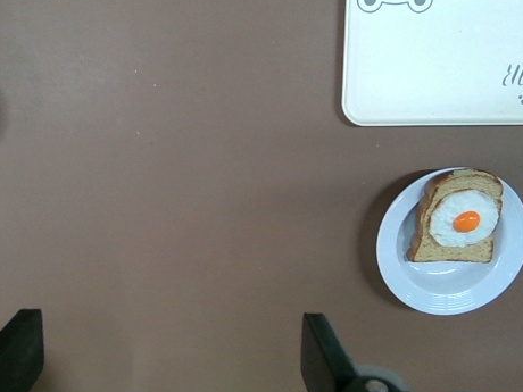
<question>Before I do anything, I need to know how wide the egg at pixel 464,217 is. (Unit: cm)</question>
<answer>To grasp the egg at pixel 464,217, the gripper must open about 9.2 cm.</answer>
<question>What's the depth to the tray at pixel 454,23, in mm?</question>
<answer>The distance between the lens and the tray at pixel 454,23 is 606 mm.</answer>
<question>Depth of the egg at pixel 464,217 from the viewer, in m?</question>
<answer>The egg at pixel 464,217 has a depth from the camera of 0.599 m.</answer>
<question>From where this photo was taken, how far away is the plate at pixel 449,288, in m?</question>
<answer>Measured from the camera, the plate at pixel 449,288 is 0.648 m away.</answer>
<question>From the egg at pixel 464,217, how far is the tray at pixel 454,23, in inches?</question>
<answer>The Euclidean distance from the egg at pixel 464,217 to the tray at pixel 454,23 measures 10.6 in.</answer>
